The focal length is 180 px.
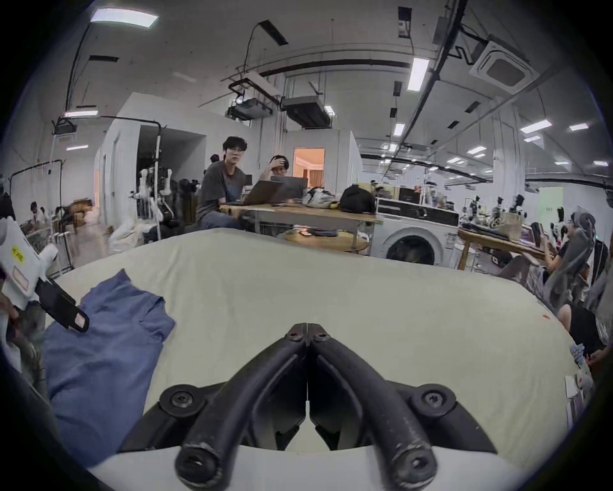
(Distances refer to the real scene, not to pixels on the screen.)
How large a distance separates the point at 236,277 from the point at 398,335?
47.2 cm

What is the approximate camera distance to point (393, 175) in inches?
270.06

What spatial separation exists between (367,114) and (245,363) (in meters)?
8.970

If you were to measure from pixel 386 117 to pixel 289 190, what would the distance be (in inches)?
316.11

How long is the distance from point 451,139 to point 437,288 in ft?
30.354

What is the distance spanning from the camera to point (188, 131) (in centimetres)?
327.5

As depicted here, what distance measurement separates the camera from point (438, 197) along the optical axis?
1012 millimetres

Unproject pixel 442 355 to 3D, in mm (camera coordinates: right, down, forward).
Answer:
(274, 222, 253)

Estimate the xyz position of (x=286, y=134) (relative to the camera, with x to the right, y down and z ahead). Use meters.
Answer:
(-0.706, -3.897, 5.590)

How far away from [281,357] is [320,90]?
7663mm

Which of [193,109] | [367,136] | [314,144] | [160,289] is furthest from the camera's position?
[367,136]

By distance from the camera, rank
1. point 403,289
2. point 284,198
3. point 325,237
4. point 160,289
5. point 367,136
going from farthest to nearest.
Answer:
point 367,136, point 325,237, point 284,198, point 403,289, point 160,289

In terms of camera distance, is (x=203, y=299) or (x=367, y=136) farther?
(x=367, y=136)

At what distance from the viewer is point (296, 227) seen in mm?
2017

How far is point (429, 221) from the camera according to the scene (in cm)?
96.2

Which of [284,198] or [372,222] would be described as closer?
[372,222]

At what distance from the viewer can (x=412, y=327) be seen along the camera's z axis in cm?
34.9

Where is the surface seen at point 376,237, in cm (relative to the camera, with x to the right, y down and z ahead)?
(45.2, -5.6, 111.0)

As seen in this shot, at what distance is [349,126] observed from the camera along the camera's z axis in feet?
22.281

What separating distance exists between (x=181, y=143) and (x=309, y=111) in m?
3.733

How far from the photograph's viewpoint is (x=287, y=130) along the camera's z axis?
5.615 meters

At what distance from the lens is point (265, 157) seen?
17.963ft
